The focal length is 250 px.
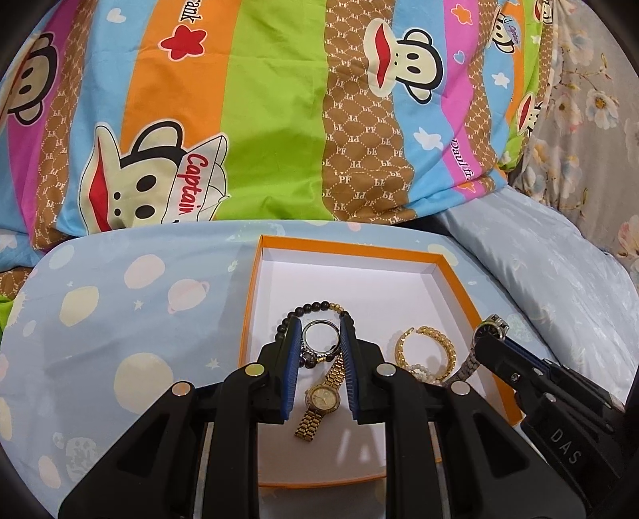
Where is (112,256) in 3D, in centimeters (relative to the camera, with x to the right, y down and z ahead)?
(-22.7, -0.4, 19.9)

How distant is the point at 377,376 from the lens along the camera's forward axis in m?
0.07

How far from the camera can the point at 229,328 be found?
0.18 meters

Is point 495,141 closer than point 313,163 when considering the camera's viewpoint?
No

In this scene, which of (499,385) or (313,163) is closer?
(499,385)

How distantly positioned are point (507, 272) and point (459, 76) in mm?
468

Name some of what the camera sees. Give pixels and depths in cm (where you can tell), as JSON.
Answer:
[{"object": "orange box", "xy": [459, 291], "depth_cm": 22.7}, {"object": "silver ring", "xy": [317, 333]}]

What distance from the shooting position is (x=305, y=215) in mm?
304

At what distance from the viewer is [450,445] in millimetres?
47

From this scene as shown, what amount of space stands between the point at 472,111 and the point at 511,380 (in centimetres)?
64.6

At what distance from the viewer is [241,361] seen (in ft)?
0.44

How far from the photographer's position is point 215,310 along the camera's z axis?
0.19 m

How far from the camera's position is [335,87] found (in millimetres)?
308

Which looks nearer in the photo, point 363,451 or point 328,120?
point 363,451

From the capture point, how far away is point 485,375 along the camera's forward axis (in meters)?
0.17

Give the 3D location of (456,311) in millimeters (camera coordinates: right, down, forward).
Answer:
(143, 54, 226)

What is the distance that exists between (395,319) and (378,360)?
5.66 inches

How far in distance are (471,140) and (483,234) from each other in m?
0.30
